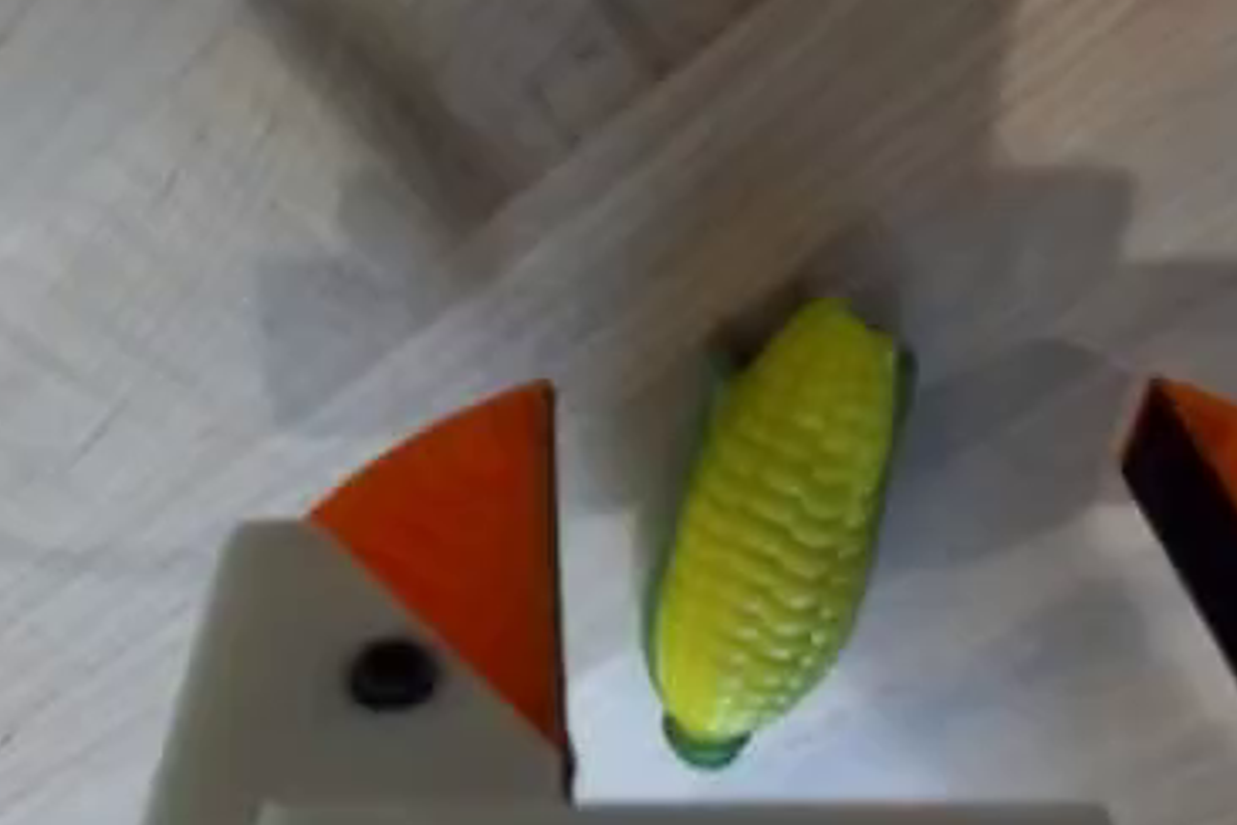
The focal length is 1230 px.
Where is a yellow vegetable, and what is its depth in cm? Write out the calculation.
Pixel: (775, 532)
Endpoints: (684, 507), (868, 565)
Apparent size = √((868 - 684)² + (565 - 507)²) = 193 px
True size ≈ 3.2 cm
Depth = focal length · true size / apparent size = 1230 · 3.2 / 193 = 20.4 cm
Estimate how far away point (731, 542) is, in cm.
20.0
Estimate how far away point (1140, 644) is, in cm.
25.4
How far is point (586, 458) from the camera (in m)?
0.220
